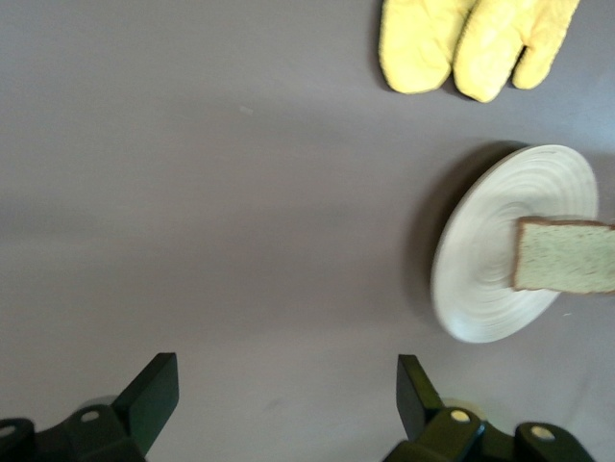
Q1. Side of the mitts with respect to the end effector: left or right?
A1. right

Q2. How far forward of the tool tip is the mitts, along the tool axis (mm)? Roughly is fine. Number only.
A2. 236

